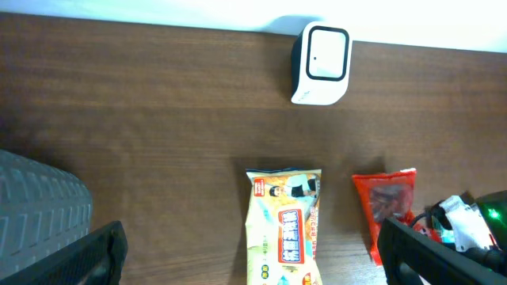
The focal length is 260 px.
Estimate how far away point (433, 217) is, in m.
0.41
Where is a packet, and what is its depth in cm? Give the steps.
Pixel: (282, 218)
Endpoints: (245, 227), (317, 226)
Apparent span = sqrt((317 - 245)^2 + (227 - 226)^2) = 72 px
Real span: about 11.9 cm
Depth = focal length * real span / apparent span = 260 * 11.9 / 72 = 43.0 cm
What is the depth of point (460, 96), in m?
0.58
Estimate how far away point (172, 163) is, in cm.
42.4
